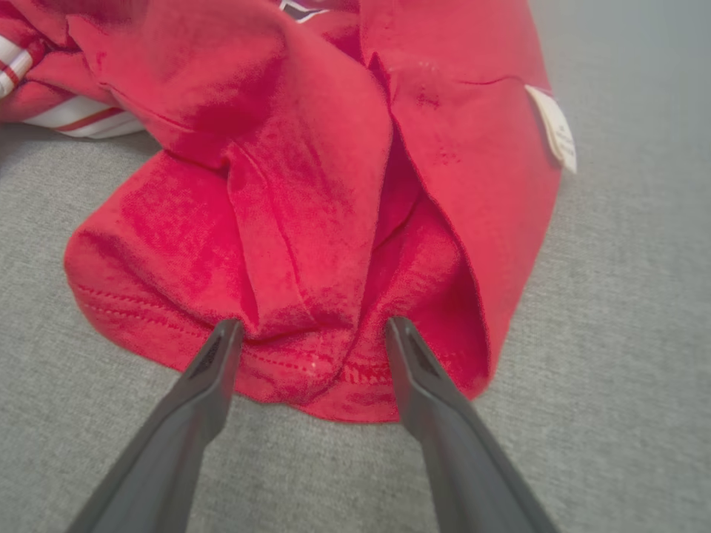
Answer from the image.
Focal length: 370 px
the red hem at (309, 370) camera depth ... 10.1 centimeters
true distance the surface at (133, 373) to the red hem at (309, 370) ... 6.0 centimeters
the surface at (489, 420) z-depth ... 10.4 centimeters
